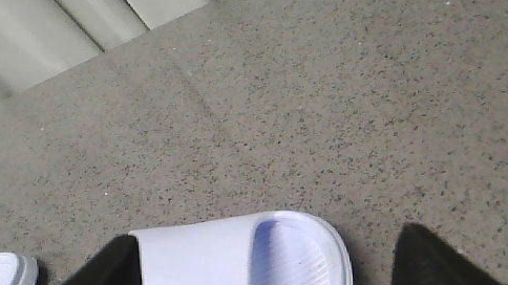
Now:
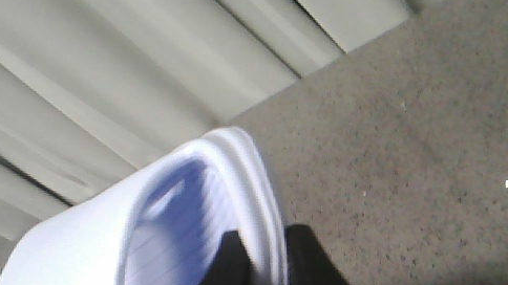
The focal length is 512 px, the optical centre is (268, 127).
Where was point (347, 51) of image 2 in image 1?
[152, 29]
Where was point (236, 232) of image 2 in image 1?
moved
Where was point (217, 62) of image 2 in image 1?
[11, 22]
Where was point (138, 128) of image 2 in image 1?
out of view
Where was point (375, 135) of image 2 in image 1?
[160, 98]
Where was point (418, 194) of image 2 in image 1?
[186, 144]
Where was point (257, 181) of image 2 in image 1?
moved
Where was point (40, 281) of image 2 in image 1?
out of view
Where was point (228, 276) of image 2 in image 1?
on the gripper
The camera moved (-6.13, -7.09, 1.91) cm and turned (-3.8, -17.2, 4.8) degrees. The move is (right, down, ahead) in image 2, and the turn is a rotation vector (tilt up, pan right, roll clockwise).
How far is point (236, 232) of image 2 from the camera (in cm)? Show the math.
In image 1: it moved, so can't triangulate
Estimated depth ≈ 11.1 cm
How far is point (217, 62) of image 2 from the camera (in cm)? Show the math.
In image 1: (11, 22)
Lens distortion: small
Without the rotation = (11, 22) rotated by (3.8, 17.2, -4.8) degrees = (172, 12)
Shift in y = 12 - 62 = -50 px
Pixels from centre = 12 - 127 = -115 px
Depth = (focal length * move down - pixels from centre * move ahead) / shift = (512 * (-7.09) - (-115) * 1.91) / (-50) = (-3630.08 - (-219.65)) / (-50) = -3410.43 / (-50) = 68.2 cm
